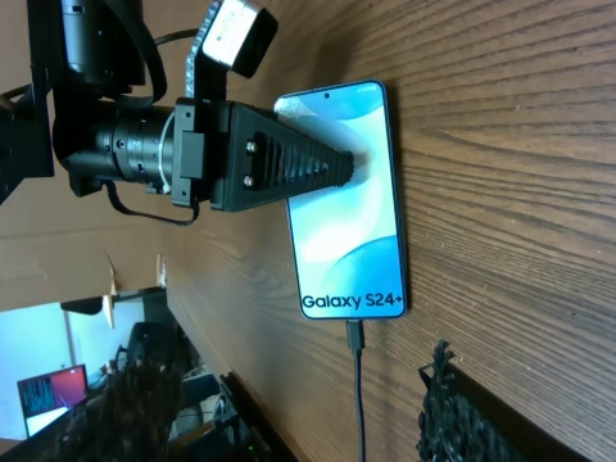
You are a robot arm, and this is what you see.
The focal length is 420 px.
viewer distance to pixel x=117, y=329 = 308 centimeters
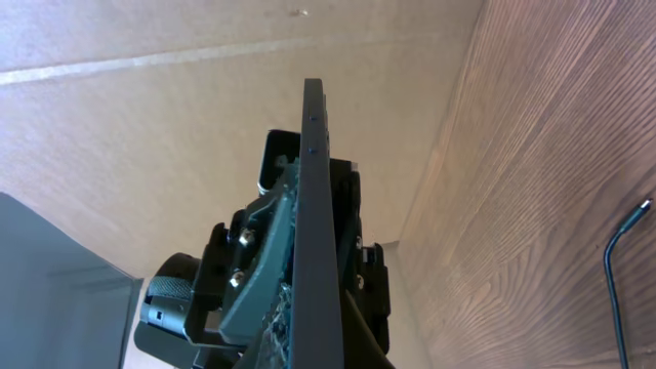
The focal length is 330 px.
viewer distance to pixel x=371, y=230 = 89 centimeters
